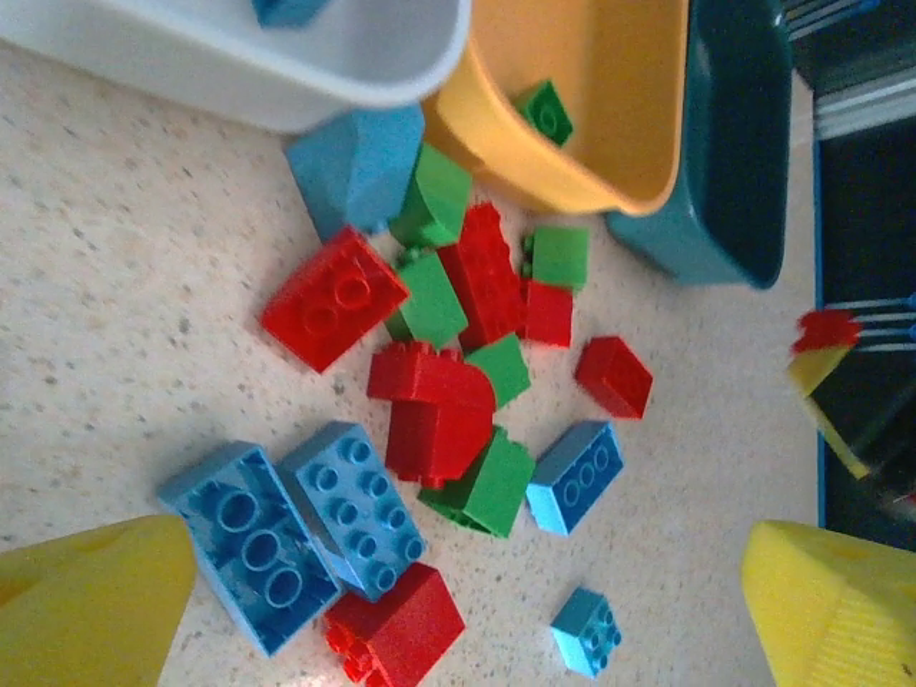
Which side edge of the image is the white container located at column 198, row 53 close to, left or right?
Left

In a left-right flipped copy of this image, is the gripper to the left or right of the blue lego located at column 583, row 461?
Right

If an editor dragged the two together until they overlapped, respecting occlusion by depth, which of the blue brick located at column 262, row 566 or the blue lego located at column 583, row 461 would stay fully visible?
The blue brick

Which way should the camera turn, right or left, for the white container located at column 198, row 53 to still be visible after whatever is at the centre of the current view has left the frame?
Left

In a left-right flipped copy of this image, is the gripper to the left or right of the blue brick located at column 262, row 566?
Left

Suppose wrapping paper unrolled sideways across the frame reached the blue lego located at column 583, row 461 first and the blue brick located at column 262, row 566 second. Which edge, left or right, did it start at?
Right

